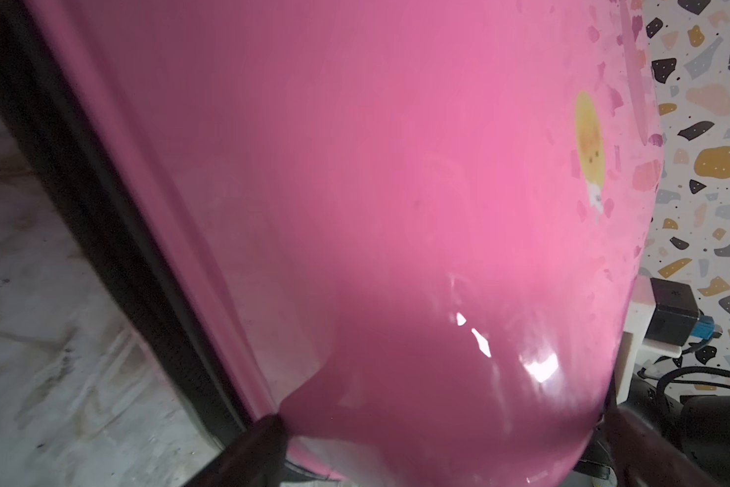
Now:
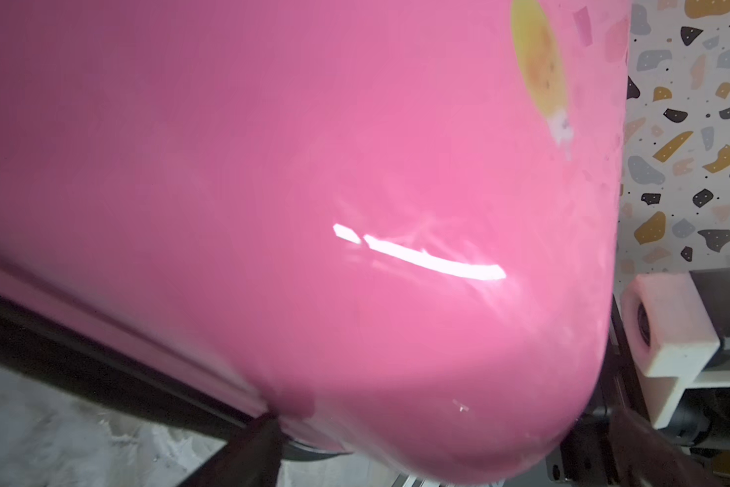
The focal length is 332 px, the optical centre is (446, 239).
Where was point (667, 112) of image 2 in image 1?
[673, 240]
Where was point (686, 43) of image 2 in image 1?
[693, 192]
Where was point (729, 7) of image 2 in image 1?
[727, 175]
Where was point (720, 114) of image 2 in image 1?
[715, 251]
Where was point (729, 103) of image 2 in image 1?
[722, 244]
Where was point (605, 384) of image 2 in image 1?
hidden
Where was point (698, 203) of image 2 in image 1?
hidden
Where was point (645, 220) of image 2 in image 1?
hidden
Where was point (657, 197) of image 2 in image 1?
hidden
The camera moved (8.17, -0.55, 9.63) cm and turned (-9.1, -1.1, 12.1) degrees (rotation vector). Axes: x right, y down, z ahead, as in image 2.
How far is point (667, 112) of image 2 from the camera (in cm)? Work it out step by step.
Match in image 1: (673, 240)
Lens distortion: small, but non-square pixels can throw off triangulation
Depth ≈ 51.5 cm
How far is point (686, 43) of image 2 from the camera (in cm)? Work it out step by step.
Match in image 1: (693, 192)
Lens distortion: small, but non-square pixels can throw off triangulation
Depth ≈ 46.9 cm
